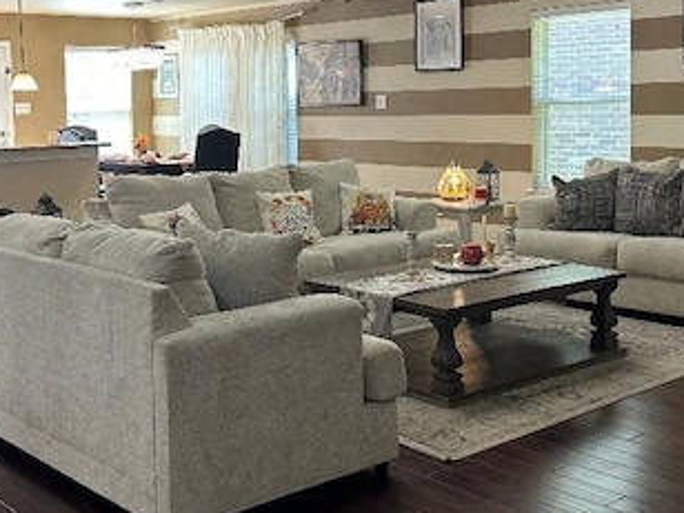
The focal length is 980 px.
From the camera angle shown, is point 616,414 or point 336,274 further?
point 336,274

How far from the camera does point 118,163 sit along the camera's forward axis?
10058 mm

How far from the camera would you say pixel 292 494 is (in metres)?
3.34

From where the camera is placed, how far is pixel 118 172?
987cm

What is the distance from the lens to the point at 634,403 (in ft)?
14.6

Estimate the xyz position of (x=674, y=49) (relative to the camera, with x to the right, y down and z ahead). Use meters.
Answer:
(2.31, -1.44, 6.82)

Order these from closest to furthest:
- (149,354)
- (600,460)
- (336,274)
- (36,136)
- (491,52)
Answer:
(149,354), (600,460), (336,274), (491,52), (36,136)

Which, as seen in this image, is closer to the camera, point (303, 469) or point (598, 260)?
point (303, 469)

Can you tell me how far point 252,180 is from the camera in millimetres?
6253

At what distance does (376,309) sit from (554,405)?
2.91 feet

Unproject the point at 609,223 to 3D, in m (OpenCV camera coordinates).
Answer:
(1.72, -0.22, 6.40)

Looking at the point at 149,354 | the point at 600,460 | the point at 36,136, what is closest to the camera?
the point at 149,354

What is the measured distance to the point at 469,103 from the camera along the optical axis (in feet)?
27.0

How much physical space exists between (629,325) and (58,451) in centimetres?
357

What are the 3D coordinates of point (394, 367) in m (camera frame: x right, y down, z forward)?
(0.18, 0.38, 3.54)

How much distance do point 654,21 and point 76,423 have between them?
17.1 ft

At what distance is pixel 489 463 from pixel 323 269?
200cm

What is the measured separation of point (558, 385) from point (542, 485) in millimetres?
1167

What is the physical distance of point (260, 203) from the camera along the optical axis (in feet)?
20.0

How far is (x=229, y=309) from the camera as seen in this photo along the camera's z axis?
3436 millimetres

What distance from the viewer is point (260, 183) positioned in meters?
6.28

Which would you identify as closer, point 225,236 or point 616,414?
point 225,236

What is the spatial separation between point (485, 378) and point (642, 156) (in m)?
3.09
